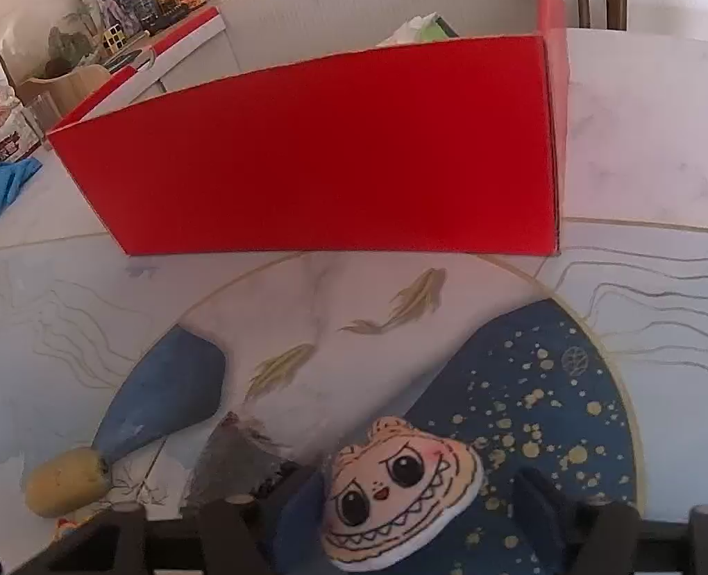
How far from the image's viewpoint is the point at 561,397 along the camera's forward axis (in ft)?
0.583

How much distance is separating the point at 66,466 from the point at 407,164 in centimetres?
20.7

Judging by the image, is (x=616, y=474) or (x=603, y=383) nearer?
(x=616, y=474)

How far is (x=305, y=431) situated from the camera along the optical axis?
202 mm

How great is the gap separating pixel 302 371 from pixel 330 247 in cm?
7.6

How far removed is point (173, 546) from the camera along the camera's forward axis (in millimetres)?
81

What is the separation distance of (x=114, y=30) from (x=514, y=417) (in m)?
1.172

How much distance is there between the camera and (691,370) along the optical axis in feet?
0.545

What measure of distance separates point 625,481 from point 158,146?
0.256 m

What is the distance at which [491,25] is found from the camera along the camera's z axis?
0.339m

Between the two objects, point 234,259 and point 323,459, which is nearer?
point 323,459

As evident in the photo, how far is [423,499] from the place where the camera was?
0.135 m

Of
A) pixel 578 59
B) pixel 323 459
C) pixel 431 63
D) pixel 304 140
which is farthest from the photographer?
pixel 578 59

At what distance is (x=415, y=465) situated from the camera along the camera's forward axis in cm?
14.2

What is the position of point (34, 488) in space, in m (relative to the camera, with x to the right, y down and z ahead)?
(-0.162, 0.091, 0.205)

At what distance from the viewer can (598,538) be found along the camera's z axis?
0.070m

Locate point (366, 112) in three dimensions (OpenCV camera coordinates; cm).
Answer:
(0.3, -6.9, 19.7)
